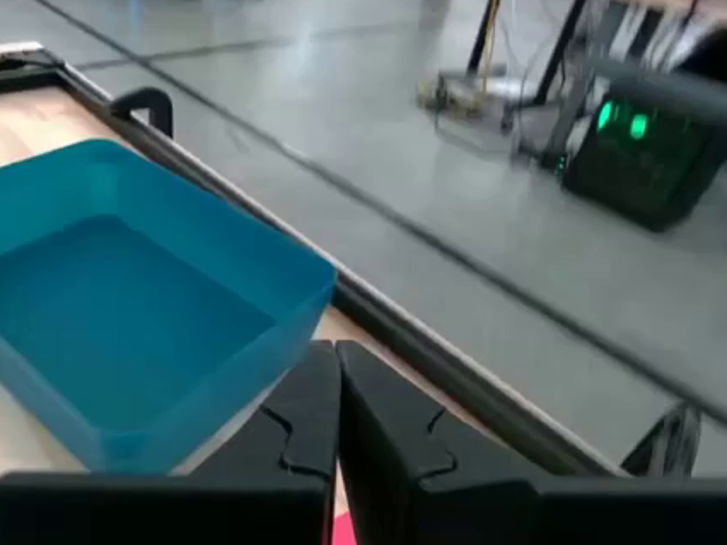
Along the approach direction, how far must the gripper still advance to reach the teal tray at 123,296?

About 0.284 meters.

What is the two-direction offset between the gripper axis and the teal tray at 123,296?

Left by 0.130 meters, then down by 0.110 meters.

